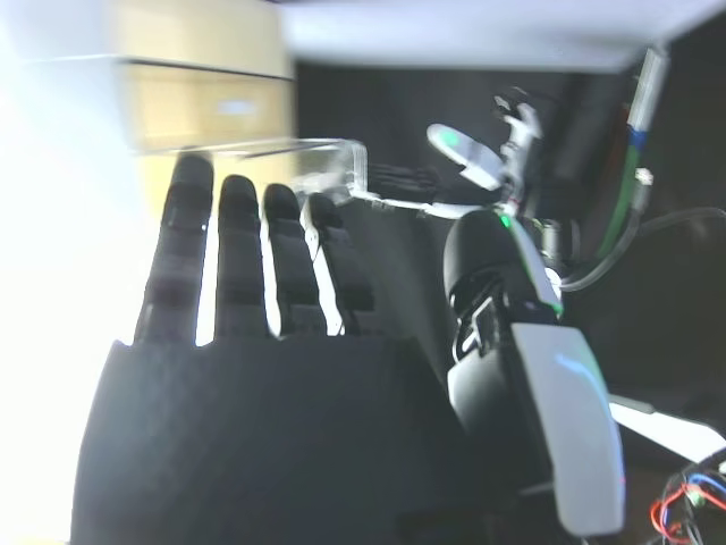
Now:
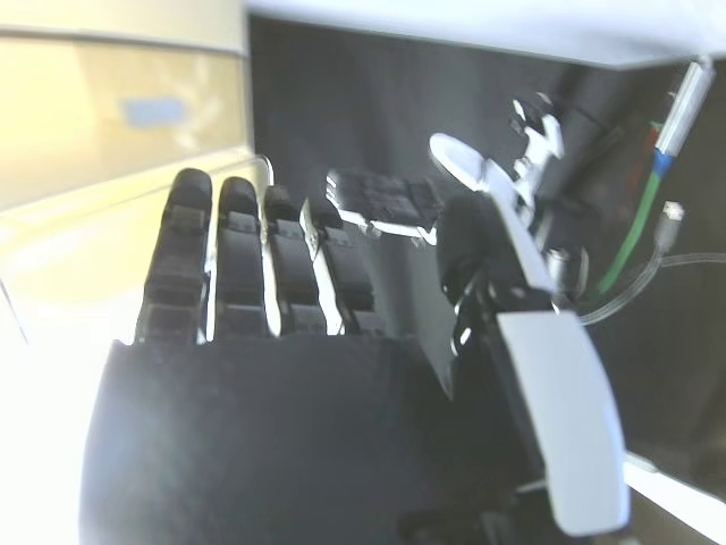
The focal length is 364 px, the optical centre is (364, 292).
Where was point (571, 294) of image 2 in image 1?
[568, 262]
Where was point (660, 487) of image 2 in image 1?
[658, 425]
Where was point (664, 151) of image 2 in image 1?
[636, 127]
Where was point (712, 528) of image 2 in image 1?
[701, 454]
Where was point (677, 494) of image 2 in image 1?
[672, 430]
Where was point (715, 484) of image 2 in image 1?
[708, 419]
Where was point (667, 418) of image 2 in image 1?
[667, 369]
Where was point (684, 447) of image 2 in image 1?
[684, 394]
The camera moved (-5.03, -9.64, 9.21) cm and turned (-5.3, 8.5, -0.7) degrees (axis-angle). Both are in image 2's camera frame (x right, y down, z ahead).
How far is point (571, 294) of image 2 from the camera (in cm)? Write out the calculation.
Match in image 1: (568, 262)
Lens distortion: small
Without the rotation = (568, 262) rotated by (5.3, -8.5, 0.7) degrees = (504, 233)
Disparity in x = 504 - 571 = -67 px
Pixels from centre = 504 - 364 = 140 px
Depth = (focal length × move right - pixels from centre × move ahead) / disparity = (364 × (-5.03) - 140 × 9.21) / (-67) = (-1830.92 - 1289.4) / (-67) = -3120.32 / (-67) = 46.6 cm
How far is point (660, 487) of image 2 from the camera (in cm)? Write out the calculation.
Match in image 1: (658, 425)
Lens distortion: too large to triangulate
Depth by eye ≈ 38.9 cm
